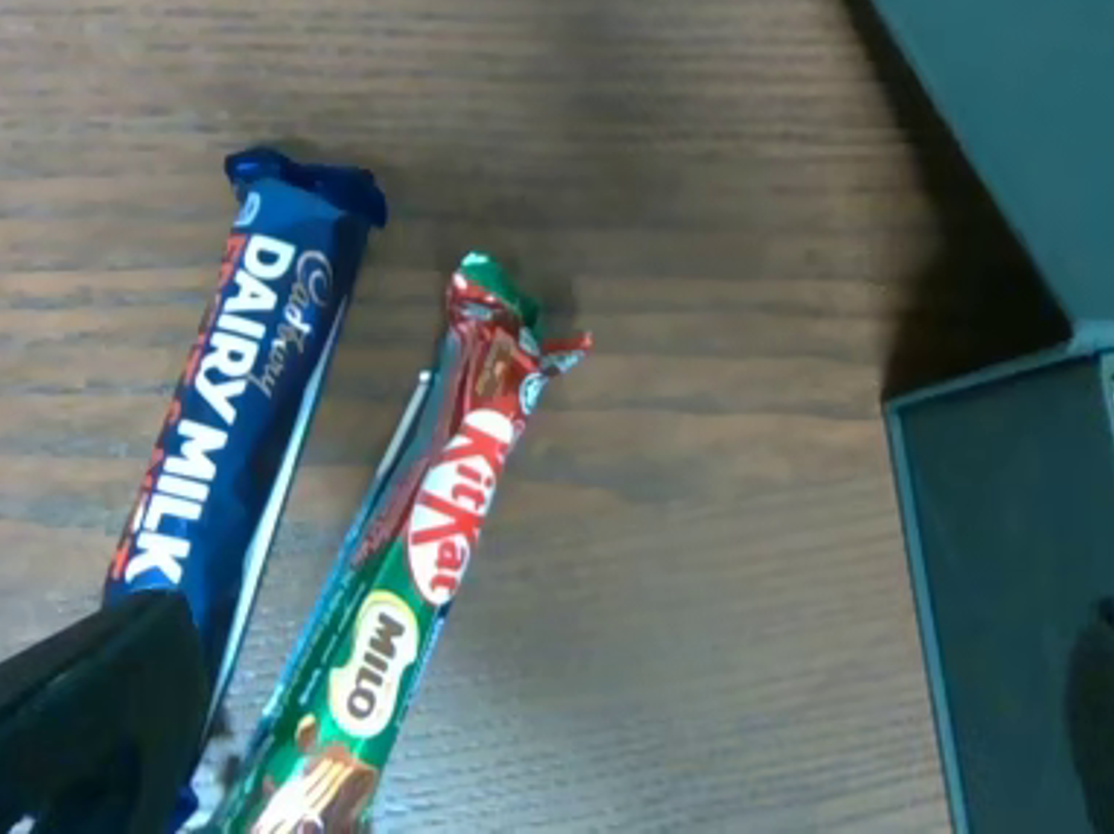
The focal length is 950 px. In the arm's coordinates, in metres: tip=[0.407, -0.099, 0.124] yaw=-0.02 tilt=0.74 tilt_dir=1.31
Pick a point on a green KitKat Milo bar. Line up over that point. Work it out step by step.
Green KitKat Milo bar: pixel (430, 558)
Spot straight below the gripper: (493, 593)
Gap right in the image: about -0.016 m
Gap up in the image: about 0.008 m
Image right, in the arm's axes = (cos(yaw), sin(yaw)) = (cos(-0.02), sin(-0.02)) = (1.000, -0.020)
Image up, in the arm's axes = (-sin(yaw), cos(yaw)) = (0.020, 1.000)
Move = gap right * image right + gap up * image up = -0.016 * (1.000, -0.020) + 0.008 * (0.020, 1.000) = (-0.016, 0.008) m
Goal = tip + move = (0.407, -0.099) + (-0.016, 0.008) = (0.391, -0.091) m
Distance to move = sqrt((-0.016)^2 + 0.008^2) = 0.018 m
Lined up before moving (within 0.02 m)? 0.018 < 0.02, so yes
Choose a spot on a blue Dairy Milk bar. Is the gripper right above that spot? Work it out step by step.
Blue Dairy Milk bar: pixel (240, 412)
Spot straight below the gripper: (493, 593)
Gap right in the image: about -0.057 m
Gap up in the image: about 0.037 m
Image right, in the arm's axes = (cos(yaw), sin(yaw)) = (cos(-0.02), sin(-0.02)) = (1.000, -0.020)
Image up, in the arm's axes = (-sin(yaw), cos(yaw)) = (0.020, 1.000)
Move = gap right * image right + gap up * image up = -0.057 * (1.000, -0.020) + 0.037 * (0.020, 1.000) = (-0.056, 0.038) m
Goal = tip + move = (0.407, -0.099) + (-0.056, 0.038) = (0.351, -0.061) m
Distance to move = sqrt((-0.056)^2 + 0.038^2) = 0.068 m
Lined up (within 0.02 m)? 0.068 >= 0.02, so no
